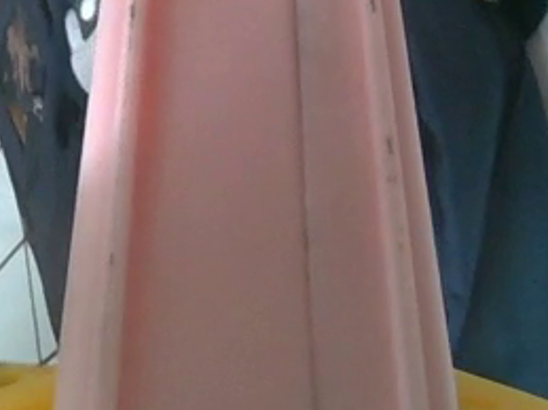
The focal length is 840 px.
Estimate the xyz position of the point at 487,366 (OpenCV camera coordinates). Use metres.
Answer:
(0.071, 0.053, 0.292)

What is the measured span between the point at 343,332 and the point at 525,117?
0.245 m

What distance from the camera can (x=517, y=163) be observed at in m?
0.290

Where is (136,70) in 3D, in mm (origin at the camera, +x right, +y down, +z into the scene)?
(-12, -11, 70)

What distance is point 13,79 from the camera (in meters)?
0.511

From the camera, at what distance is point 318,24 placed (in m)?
0.072

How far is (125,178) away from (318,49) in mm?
20

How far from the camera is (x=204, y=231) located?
0.065m

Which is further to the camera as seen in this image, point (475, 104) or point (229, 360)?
point (475, 104)

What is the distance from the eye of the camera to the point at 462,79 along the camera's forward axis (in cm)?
27.5

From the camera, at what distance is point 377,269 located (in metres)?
0.065

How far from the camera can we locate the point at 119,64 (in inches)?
2.77

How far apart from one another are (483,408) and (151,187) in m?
0.037

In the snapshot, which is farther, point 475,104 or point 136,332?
point 475,104

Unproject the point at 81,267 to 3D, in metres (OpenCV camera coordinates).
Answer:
(-0.015, 0.005, 0.065)

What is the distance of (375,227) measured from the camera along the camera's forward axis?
0.066 metres

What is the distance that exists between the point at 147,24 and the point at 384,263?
0.029 m

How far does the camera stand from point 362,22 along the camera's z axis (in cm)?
7.3

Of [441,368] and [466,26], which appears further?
[466,26]
